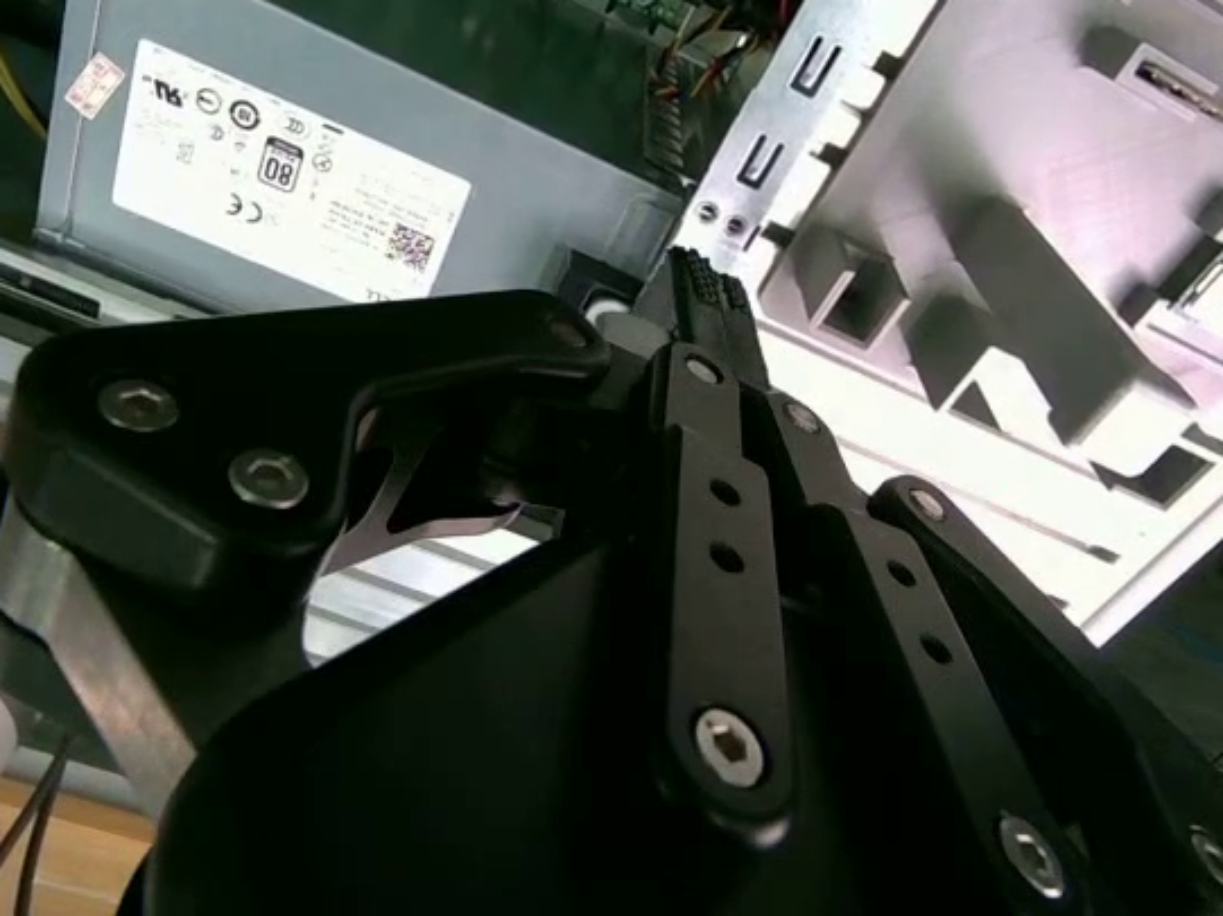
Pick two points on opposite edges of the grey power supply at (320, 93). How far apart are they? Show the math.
Physical span ≈ 16.3 cm
Edges: (53, 113), (644, 70)
Apparent span = √((644 - 53)² + (113 - 70)²) = 593 px
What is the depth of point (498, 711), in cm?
6.7
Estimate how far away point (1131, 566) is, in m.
0.478
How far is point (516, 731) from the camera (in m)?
0.066
